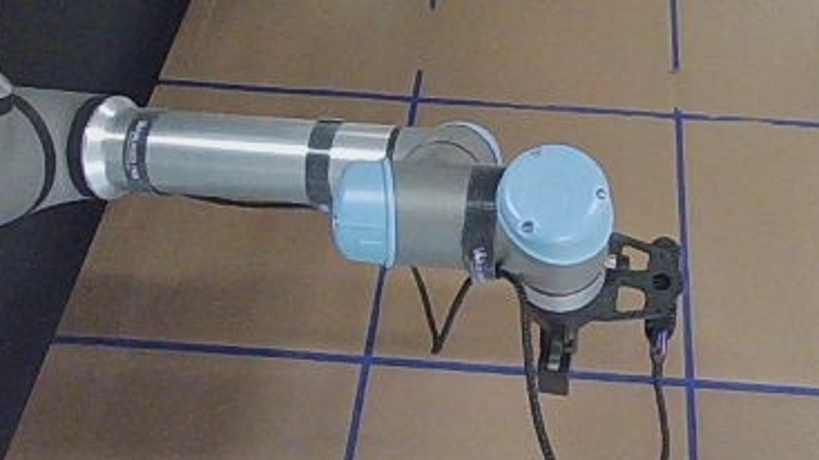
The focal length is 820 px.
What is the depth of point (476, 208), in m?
0.558
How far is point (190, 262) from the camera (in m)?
1.093
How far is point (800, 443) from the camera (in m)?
0.963
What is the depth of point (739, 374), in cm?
101.0
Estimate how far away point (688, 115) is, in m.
1.239
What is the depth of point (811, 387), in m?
1.001
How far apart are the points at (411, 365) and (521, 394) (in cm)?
14.0
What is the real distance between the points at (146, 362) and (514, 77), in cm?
63.8
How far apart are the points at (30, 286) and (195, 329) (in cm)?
28.8
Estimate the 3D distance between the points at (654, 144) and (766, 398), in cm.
38.3
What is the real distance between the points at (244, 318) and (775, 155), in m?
0.763
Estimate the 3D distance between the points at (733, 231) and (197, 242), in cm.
72.7
